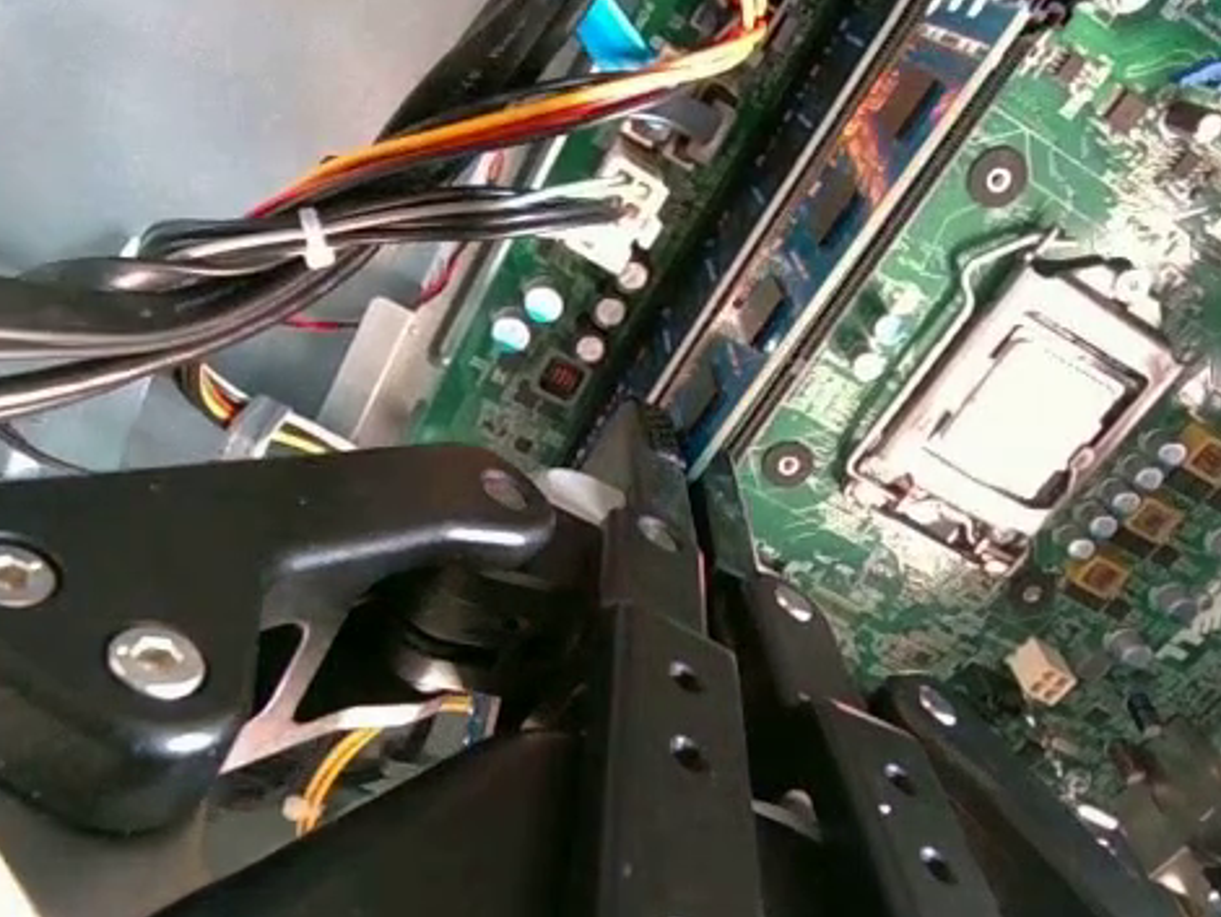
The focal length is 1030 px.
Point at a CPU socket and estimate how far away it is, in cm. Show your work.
Pixel: (1045, 375)
Endpoints: (918, 523), (1110, 301)
Size in pixels = √((1110 - 918)² + (523 - 301)²) = 294 px
Actual size ≈ 6.3 cm
Depth = focal length × actual size / size in pixels = 1030 × 6.3 / 294 = 22.1 cm
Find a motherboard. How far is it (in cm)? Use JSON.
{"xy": [1022, 284], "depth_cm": 21.2}
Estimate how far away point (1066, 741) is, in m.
0.283
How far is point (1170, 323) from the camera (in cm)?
22.2
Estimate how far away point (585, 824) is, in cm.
7.7
